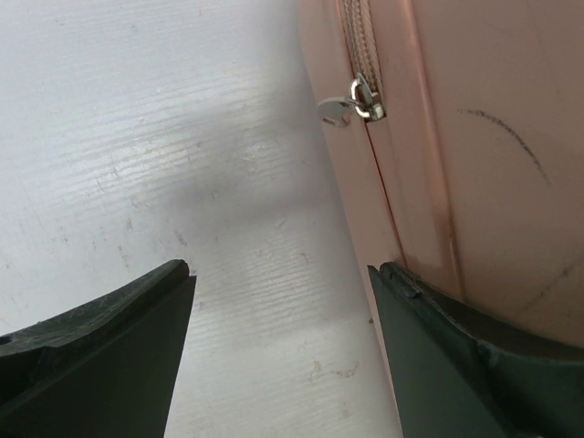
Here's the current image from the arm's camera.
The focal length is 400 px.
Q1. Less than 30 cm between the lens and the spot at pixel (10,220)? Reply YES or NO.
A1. YES.

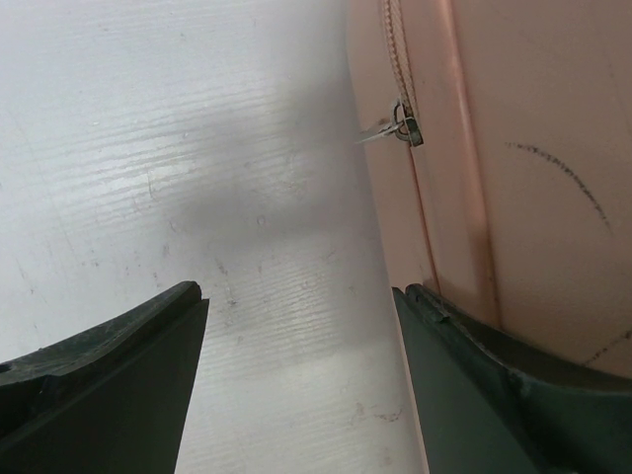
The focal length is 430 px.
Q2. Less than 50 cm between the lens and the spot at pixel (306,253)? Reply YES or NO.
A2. YES.

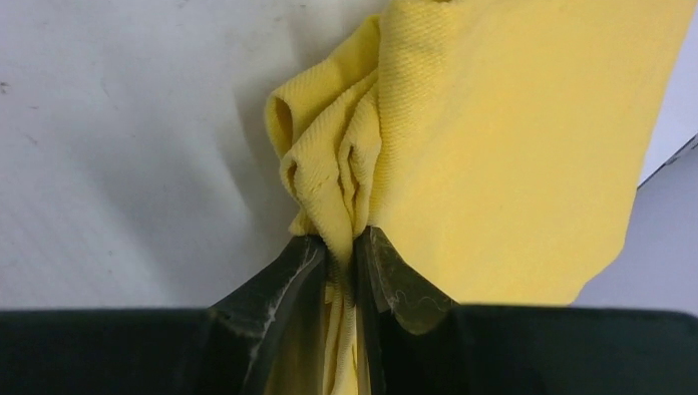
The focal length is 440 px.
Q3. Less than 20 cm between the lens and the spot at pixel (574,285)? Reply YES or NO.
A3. NO.

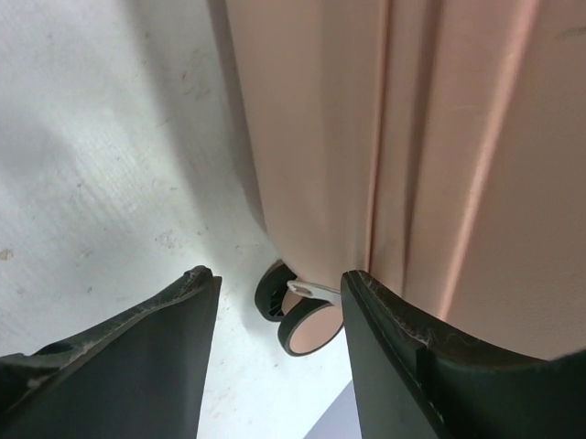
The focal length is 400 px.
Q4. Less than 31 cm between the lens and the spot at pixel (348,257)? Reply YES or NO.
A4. YES.

